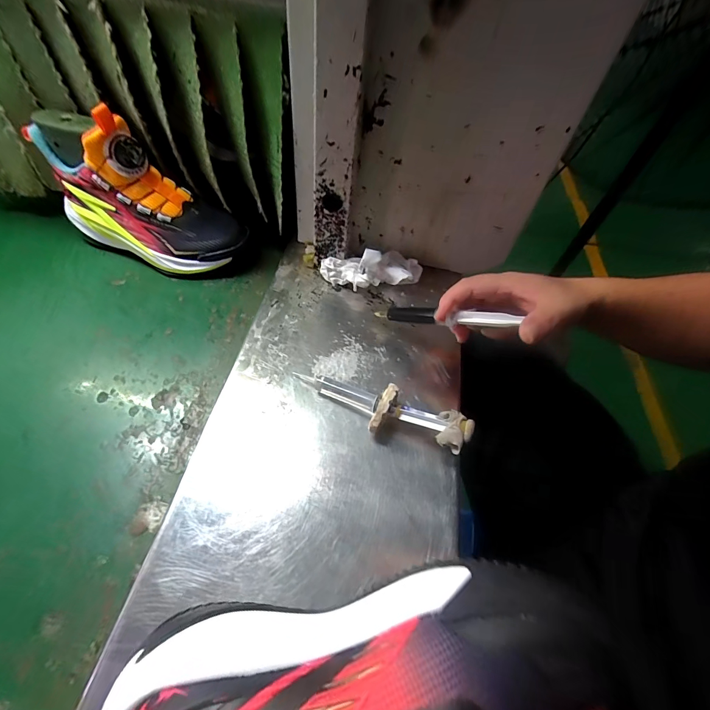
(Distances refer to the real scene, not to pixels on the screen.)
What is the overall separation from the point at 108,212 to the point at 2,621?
39.9 cm

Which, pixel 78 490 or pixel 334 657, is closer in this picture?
pixel 334 657

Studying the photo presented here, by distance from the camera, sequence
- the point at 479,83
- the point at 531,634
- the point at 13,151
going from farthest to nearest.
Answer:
1. the point at 13,151
2. the point at 479,83
3. the point at 531,634

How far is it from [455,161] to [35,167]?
50.1 cm

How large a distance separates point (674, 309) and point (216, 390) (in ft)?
1.48

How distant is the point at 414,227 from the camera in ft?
1.42

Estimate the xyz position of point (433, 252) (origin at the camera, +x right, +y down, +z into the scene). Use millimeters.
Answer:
(99, -130, 456)

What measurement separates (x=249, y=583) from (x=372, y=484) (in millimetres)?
119

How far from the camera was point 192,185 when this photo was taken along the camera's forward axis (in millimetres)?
441

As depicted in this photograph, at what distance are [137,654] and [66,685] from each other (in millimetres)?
124

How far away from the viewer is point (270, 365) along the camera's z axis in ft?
1.22

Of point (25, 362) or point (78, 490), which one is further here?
point (25, 362)

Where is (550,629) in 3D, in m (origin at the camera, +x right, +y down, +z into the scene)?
(0.093, 0.131, 0.172)

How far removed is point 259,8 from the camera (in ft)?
0.97

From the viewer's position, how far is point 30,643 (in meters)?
0.26

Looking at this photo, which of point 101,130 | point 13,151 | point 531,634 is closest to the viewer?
point 531,634

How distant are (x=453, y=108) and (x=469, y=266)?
18.8 centimetres

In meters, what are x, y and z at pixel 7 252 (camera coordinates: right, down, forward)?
(-0.437, -0.129, 0.453)

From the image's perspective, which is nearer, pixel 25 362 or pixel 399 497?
pixel 399 497

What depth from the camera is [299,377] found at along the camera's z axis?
14.46 inches

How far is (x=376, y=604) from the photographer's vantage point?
0.641ft

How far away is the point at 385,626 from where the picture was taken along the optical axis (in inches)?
7.27

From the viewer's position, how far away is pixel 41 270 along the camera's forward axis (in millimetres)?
439
